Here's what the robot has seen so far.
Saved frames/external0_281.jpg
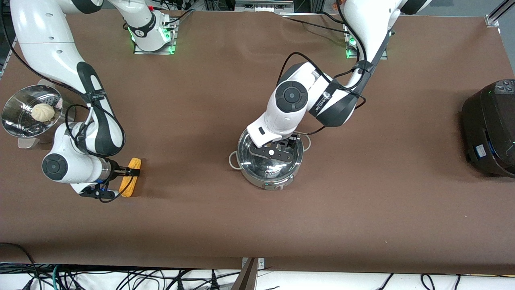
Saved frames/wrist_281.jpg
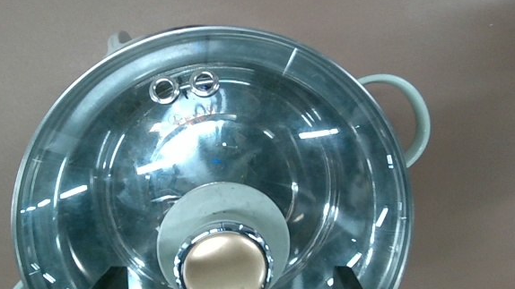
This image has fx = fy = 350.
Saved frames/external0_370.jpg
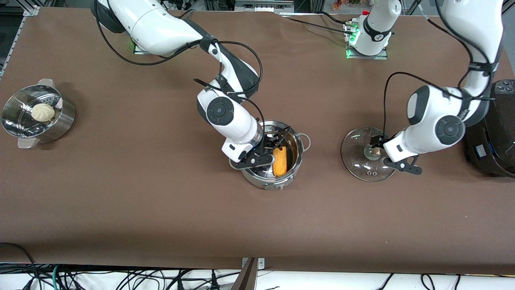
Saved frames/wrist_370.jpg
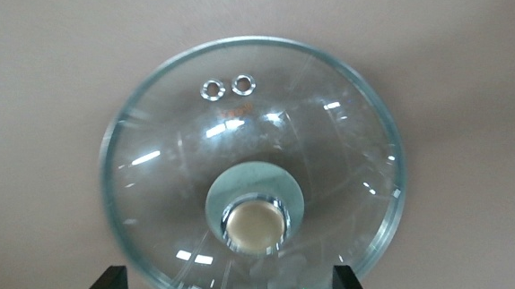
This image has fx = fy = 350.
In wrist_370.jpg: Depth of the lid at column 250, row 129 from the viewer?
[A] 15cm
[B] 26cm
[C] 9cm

B

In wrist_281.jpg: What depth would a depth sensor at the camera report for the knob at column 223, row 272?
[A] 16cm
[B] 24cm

A

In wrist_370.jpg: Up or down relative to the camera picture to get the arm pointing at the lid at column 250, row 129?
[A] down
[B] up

B

